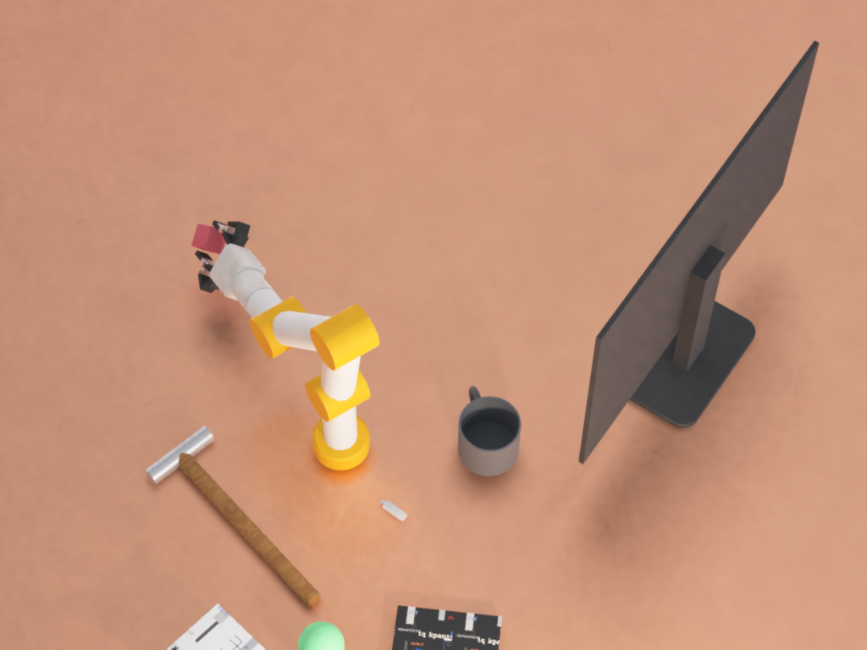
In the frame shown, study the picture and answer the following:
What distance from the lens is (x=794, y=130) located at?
321.0 centimetres

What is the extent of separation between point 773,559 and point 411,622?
53.6 cm

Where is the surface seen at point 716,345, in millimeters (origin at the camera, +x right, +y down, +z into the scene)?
(432, 32, 3319)

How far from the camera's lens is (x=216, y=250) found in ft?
10.831

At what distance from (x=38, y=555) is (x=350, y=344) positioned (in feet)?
2.020

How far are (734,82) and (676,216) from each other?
0.285 m

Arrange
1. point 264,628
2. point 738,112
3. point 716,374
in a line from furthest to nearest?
point 738,112 > point 716,374 > point 264,628

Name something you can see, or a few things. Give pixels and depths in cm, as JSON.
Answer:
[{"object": "hammer", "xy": [229, 509], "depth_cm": 315.9}, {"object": "mug", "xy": [488, 434], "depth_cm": 324.7}]

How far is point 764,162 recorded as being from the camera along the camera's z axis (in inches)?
123.27

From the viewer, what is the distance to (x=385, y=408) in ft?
10.736

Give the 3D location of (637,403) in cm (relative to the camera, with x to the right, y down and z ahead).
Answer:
(30.8, 11.8, 327.2)

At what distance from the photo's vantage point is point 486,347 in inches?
130.97

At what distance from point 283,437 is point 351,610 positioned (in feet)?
0.975

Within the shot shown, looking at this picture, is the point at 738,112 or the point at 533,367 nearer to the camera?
the point at 533,367

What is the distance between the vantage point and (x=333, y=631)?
3029mm

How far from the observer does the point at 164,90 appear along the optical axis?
356.8 centimetres

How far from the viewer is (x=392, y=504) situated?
10.445ft

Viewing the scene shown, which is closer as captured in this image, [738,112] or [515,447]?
[515,447]
